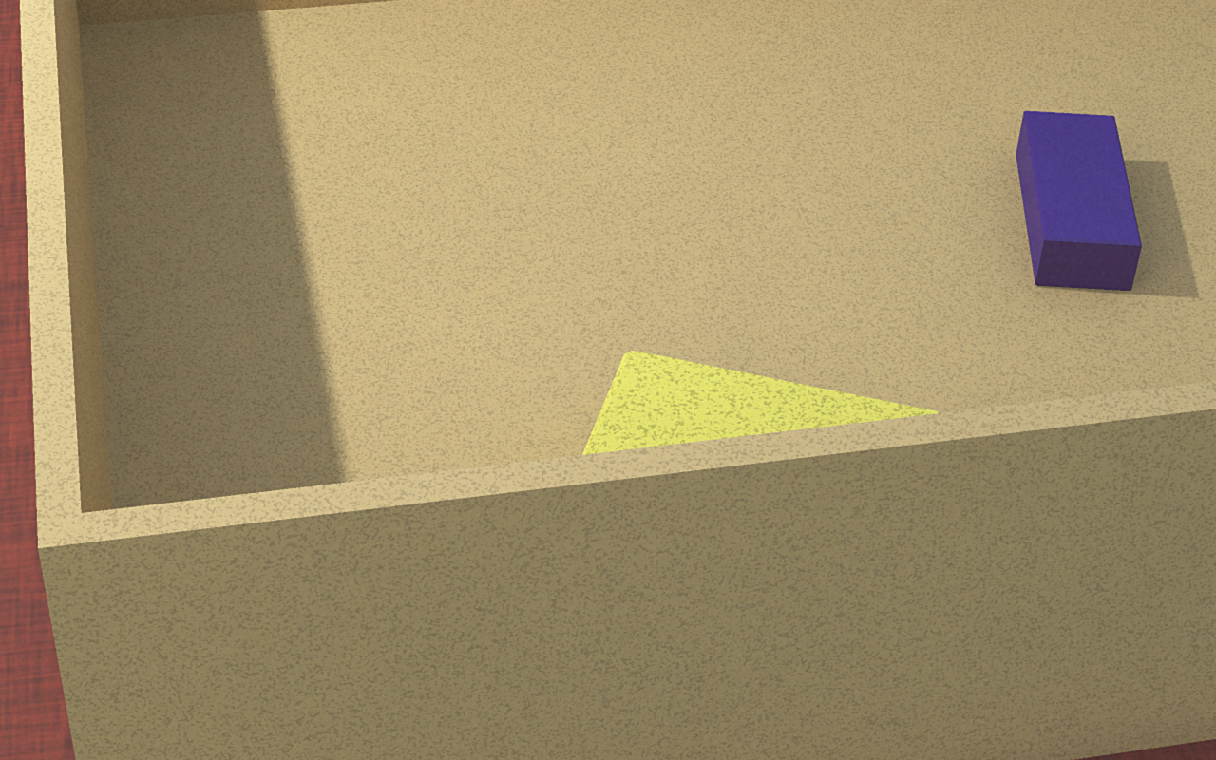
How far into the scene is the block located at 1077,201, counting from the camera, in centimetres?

About 74.9 cm

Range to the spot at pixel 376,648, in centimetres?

About 51.9 cm

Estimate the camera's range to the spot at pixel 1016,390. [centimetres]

About 70.7 cm

